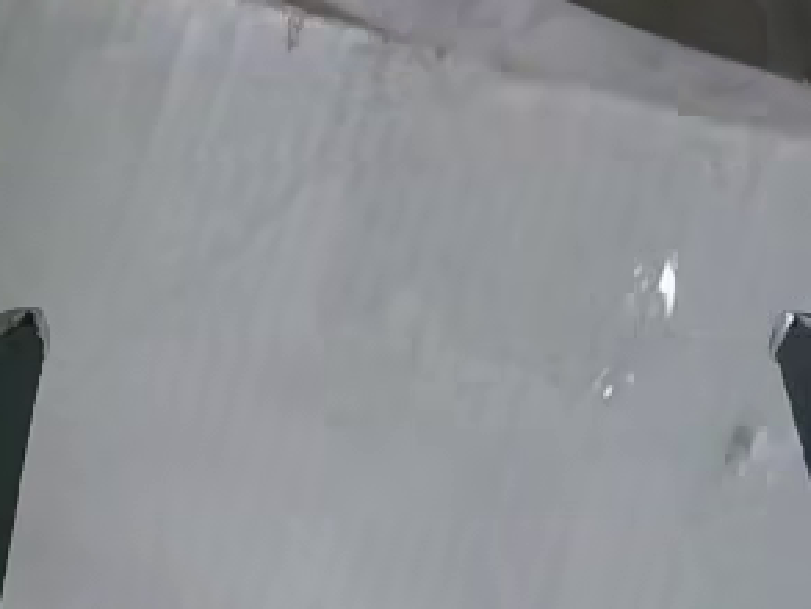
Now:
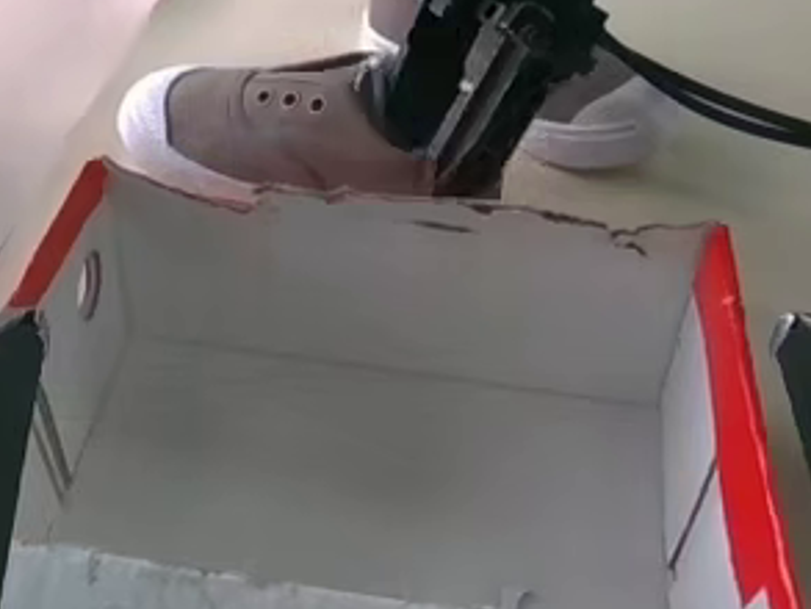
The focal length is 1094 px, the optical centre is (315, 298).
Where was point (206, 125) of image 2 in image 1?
out of view
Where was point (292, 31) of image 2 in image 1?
out of view
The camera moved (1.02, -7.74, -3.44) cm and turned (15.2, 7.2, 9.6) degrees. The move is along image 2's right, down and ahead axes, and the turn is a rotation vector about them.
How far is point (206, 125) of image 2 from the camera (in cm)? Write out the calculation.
In image 1: out of view, so can't triangulate
Depth ~ 43.0 cm
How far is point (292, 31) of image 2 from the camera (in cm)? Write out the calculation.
In image 1: out of view, so can't triangulate
Depth ~ 55.3 cm
